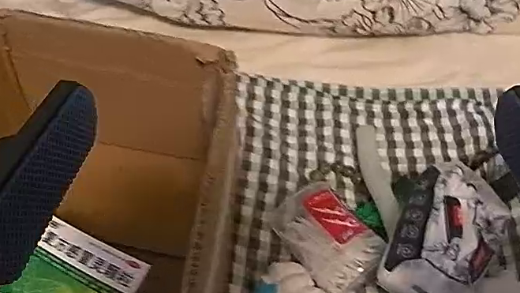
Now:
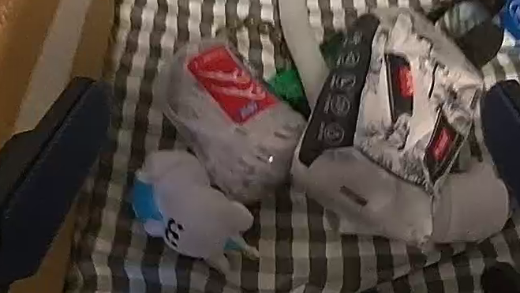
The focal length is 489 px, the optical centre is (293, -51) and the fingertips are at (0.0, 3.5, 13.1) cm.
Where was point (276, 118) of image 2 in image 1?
[365, 240]
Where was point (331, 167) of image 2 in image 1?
[406, 272]
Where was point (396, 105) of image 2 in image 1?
[451, 231]
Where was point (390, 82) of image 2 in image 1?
[447, 215]
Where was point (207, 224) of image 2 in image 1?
out of view
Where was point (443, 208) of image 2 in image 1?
out of view
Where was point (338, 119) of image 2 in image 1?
[411, 241]
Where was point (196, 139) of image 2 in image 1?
[300, 253]
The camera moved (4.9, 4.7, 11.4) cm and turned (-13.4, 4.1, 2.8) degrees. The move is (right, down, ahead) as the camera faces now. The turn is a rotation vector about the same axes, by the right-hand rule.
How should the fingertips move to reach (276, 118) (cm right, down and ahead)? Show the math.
Match in image 1: (365, 240)
Lens distortion: too large to triangulate
Depth by eye ~ 25.1 cm
Right of the camera ~ -0.9 cm
Down from the camera ~ 9.0 cm
From the fingertips = (right, down, depth) - fingertips = (-0.9, 9.0, 25.1) - (0.0, 3.5, 13.1) = (-0.9, 5.5, 12.0) cm
Between the fingers? no
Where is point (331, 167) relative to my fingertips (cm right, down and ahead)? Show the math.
Match in image 1: (406, 272)
Lens distortion: too large to triangulate
Depth by eye ~ 21.3 cm
Right of the camera ~ 1.8 cm
Down from the camera ~ 10.3 cm
From the fingertips = (right, down, depth) - fingertips = (1.8, 10.3, 21.3) - (0.0, 3.5, 13.1) = (1.8, 6.8, 8.2) cm
Between the fingers? no
